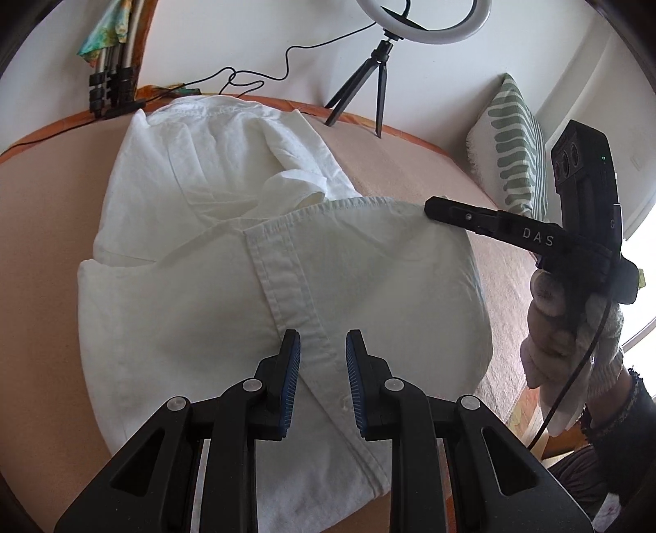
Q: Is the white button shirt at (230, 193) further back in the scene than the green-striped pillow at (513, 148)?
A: Nope
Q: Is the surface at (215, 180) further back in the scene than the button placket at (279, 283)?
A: Yep
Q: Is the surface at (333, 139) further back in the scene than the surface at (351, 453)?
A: Yep
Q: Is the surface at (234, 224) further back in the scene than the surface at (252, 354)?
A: Yep
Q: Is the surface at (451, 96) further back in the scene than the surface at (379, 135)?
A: Yep
